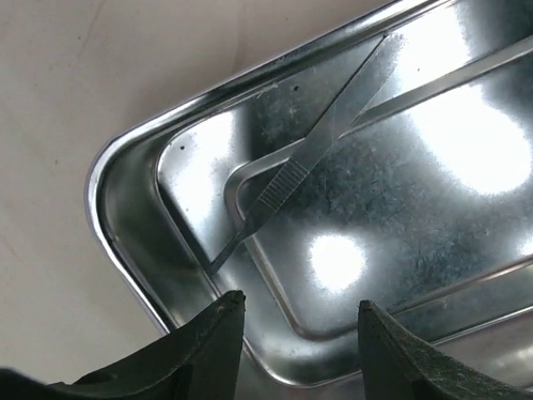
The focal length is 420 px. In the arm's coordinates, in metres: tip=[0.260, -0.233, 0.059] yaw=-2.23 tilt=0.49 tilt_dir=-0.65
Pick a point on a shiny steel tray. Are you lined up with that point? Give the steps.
Shiny steel tray: at (471, 206)
Going straight down, the gripper lands at: (301, 255)
Offset right in the image ≈ 0.074 m
Offset up in the image ≈ 0.024 m
Image right, in the arm's axes = (cos(yaw), sin(yaw)) = (cos(-2.23), sin(-2.23)) = (-0.612, -0.790)
Image up, in the arm's axes = (-sin(yaw), cos(yaw)) = (0.790, -0.612)
Move = offset right × image right + offset up × image up = 0.074 × (-0.612, -0.790) + 0.024 × (0.790, -0.612) = (-0.026, -0.073) m
Goal = tip + move = (0.260, -0.233) + (-0.026, -0.073) = (0.234, -0.306) m
Length of the move = √((-0.026)² + (-0.073)²) = 0.077 m
Lined up (within 0.02 m)? 0.077 ≥ 0.02, so no
